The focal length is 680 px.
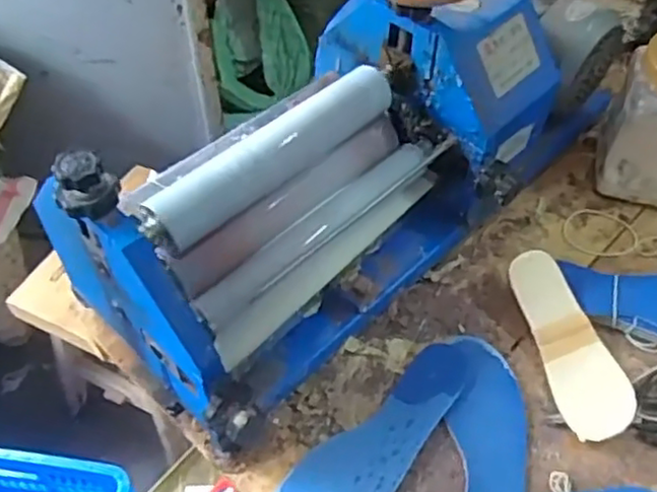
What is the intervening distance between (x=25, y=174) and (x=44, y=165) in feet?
0.136

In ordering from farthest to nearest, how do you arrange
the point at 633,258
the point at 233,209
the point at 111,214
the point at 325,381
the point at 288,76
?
the point at 288,76, the point at 633,258, the point at 325,381, the point at 233,209, the point at 111,214

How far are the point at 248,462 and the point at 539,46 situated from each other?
50.6 cm

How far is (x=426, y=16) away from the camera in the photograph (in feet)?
2.019

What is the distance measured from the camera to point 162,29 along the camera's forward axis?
44.33 inches

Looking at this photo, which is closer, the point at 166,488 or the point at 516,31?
the point at 516,31

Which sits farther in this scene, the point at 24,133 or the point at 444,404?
the point at 24,133

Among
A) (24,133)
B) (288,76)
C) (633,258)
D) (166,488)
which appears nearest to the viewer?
(633,258)

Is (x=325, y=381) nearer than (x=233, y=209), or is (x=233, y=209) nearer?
(x=233, y=209)

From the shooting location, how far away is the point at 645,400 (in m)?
0.643

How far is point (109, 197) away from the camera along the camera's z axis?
1.522 ft

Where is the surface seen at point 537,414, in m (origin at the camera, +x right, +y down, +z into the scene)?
(0.197, 0.159, 0.636)

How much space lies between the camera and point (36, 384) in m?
1.422

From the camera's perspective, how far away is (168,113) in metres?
1.281

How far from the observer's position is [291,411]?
2.058ft

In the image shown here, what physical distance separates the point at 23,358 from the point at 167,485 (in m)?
0.641

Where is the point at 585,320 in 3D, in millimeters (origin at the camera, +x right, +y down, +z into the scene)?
(259, 75, 679)

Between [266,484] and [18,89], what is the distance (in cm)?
93.4

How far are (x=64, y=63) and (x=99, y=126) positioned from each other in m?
0.147

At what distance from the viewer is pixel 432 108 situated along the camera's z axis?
0.668 metres

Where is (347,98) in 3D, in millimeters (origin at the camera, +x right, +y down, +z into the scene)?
(18, -135, 618)

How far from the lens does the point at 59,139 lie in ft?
4.308

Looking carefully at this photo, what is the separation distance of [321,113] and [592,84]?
1.288 feet
